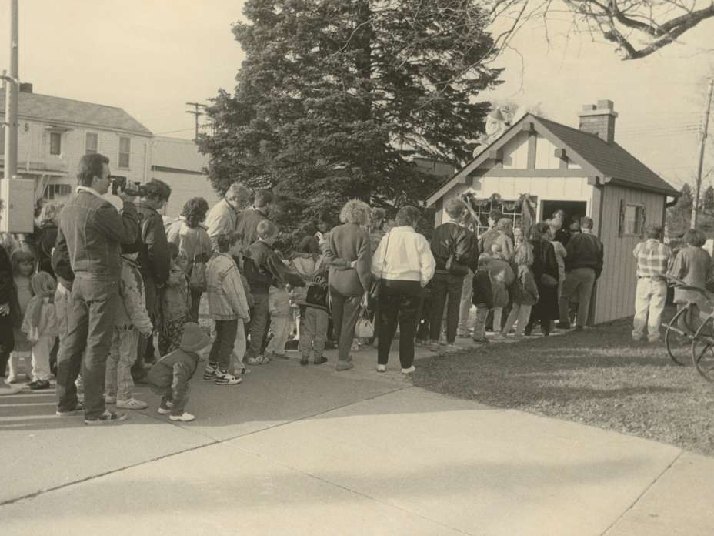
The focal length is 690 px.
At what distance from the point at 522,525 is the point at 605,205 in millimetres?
10664

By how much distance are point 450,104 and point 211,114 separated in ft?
29.8

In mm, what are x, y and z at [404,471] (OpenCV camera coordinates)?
(334, 1438, 4868)

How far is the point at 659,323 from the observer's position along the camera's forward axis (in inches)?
457

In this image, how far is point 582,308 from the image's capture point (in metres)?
12.7

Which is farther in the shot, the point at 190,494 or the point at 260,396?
the point at 260,396

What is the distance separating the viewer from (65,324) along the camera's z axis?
6160 millimetres

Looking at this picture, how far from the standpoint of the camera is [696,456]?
546 cm

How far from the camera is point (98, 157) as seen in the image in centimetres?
540

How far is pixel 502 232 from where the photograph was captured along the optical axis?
35.3 feet

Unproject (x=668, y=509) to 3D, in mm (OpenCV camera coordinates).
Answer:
(1980, 1534, 4386)

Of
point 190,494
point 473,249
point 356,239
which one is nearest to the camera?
point 190,494

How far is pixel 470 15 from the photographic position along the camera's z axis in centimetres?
846

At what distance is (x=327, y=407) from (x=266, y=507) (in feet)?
7.29

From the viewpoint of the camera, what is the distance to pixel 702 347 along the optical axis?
1070cm

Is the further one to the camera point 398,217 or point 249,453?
point 398,217

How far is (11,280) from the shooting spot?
615 cm

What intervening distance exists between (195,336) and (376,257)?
2.85m

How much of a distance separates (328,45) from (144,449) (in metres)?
20.1

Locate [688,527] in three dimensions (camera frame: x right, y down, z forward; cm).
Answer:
(198, 155, 412)

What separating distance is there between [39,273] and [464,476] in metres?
4.36

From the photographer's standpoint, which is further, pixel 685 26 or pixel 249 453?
pixel 685 26

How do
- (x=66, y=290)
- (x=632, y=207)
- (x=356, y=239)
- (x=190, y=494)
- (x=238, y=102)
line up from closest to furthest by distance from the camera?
(x=190, y=494)
(x=66, y=290)
(x=356, y=239)
(x=632, y=207)
(x=238, y=102)
